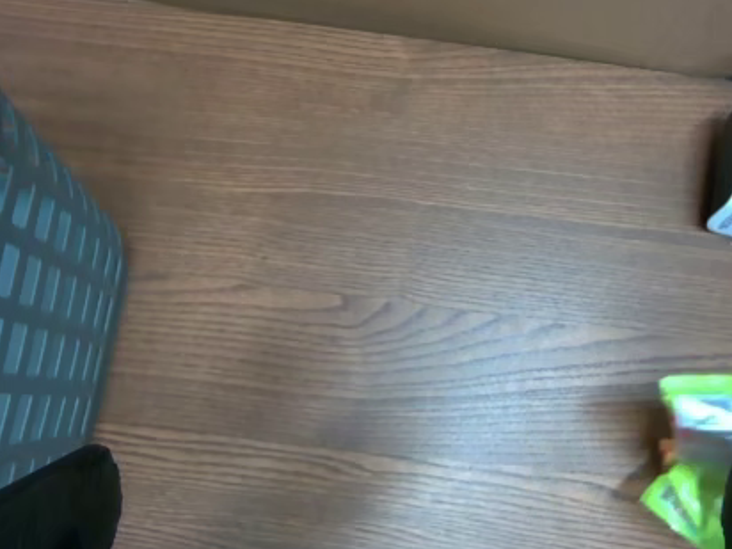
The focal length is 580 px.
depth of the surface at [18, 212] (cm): 31.9
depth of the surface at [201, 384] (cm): 47.2
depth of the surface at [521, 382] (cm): 46.3
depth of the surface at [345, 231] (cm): 50.0
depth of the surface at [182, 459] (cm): 45.9
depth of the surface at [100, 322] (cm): 44.3
